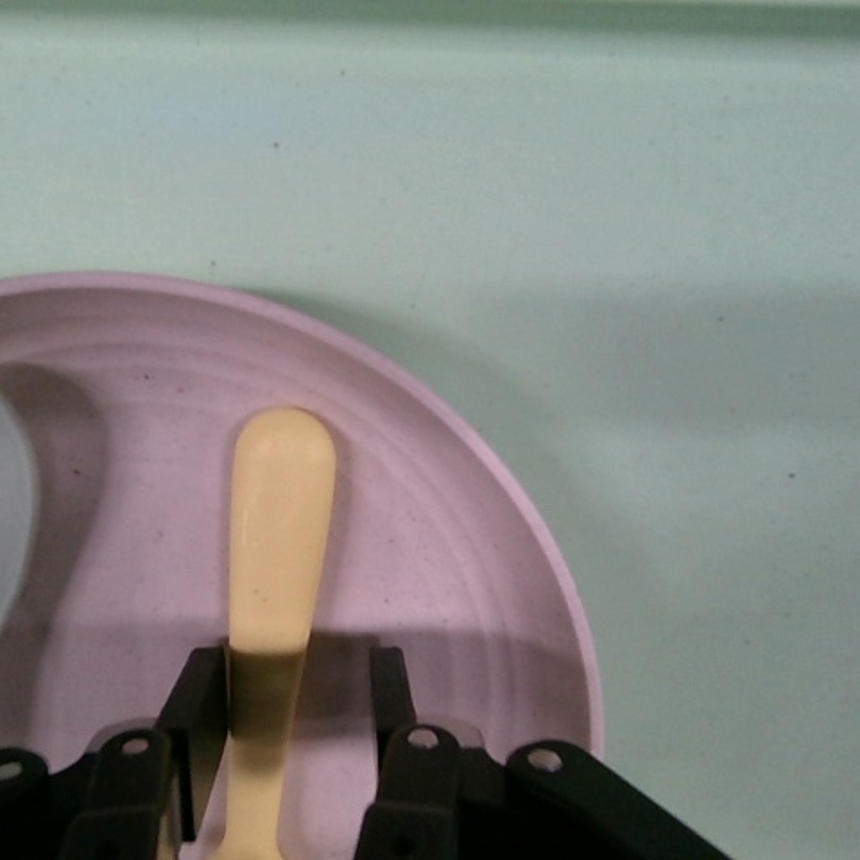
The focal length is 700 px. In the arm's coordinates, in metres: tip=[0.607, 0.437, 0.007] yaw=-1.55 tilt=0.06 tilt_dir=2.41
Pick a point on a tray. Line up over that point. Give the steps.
Tray: at (481, 178)
Going straight down, the gripper lands at: (297, 685)
Gap right in the image ≈ 0.042 m
Gap up in the image ≈ 0.115 m
Image right, in the arm's axes = (cos(yaw), sin(yaw)) = (cos(-1.55), sin(-1.55)) = (0.021, -1.000)
Image up, in the arm's axes = (-sin(yaw), cos(yaw)) = (1.000, 0.021)
Move = gap right * image right + gap up * image up = 0.042 * (0.021, -1.000) + 0.115 * (1.000, 0.021) = (0.116, -0.040) m
Target = tip + move = (0.607, 0.437) + (0.116, -0.040) = (0.723, 0.397) m
Distance to move = sqrt(0.116^2 + (-0.040)^2) = 0.123 m
Lined up before the move (within 0.02 m)? 0.123 >= 0.02, so no
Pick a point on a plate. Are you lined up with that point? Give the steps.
Plate: at (481, 538)
Going straight down, the gripper lands at: (297, 685)
Gap right in the image ≈ 0.042 m
Gap up in the image ≈ 0.038 m
Image right, in the arm's axes = (cos(yaw), sin(yaw)) = (cos(-1.55), sin(-1.55)) = (0.021, -1.000)
Image up, in the arm's axes = (-sin(yaw), cos(yaw)) = (1.000, 0.021)
Move = gap right * image right + gap up * image up = 0.042 * (0.021, -1.000) + 0.038 * (1.000, 0.021) = (0.039, -0.041) m
Target = tip + move = (0.607, 0.437) + (0.039, -0.041) = (0.646, 0.396) m
Distance to move = sqrt(0.039^2 + (-0.041)^2) = 0.057 m
Lined up (within 0.02 m)? 0.057 >= 0.02, so no
